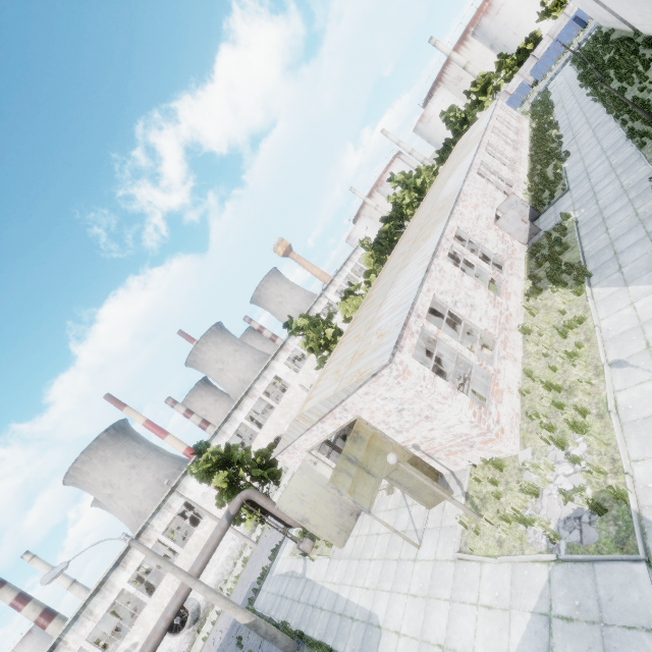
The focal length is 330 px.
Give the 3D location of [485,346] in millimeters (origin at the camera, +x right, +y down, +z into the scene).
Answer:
(7099, 930, 14516)

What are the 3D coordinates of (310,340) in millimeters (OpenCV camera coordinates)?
(-1501, 1404, 30984)

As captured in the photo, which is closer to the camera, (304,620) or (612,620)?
(612,620)

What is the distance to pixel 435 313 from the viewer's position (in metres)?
25.9

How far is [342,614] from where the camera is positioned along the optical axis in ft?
41.8

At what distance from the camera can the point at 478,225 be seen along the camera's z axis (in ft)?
58.6

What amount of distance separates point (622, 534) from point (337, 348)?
11.9 m

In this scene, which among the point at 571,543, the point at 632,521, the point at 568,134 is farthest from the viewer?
the point at 568,134

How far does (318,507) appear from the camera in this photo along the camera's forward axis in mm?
16031

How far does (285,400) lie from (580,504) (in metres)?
39.2

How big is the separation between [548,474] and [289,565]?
18.4m

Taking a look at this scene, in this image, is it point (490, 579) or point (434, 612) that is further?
point (434, 612)

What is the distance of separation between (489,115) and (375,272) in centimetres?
2025

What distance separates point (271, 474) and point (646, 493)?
752 inches

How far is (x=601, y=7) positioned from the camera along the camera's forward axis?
2527 centimetres

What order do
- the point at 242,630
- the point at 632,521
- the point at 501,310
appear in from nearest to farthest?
the point at 632,521
the point at 501,310
the point at 242,630

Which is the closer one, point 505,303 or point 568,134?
point 505,303

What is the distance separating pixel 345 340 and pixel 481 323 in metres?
6.27

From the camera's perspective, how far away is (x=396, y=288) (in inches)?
587

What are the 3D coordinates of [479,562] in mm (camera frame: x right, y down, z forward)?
(4170, 6443, 8867)

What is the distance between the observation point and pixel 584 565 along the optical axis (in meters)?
6.69

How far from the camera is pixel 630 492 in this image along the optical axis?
665 centimetres

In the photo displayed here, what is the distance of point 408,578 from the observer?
35.6ft
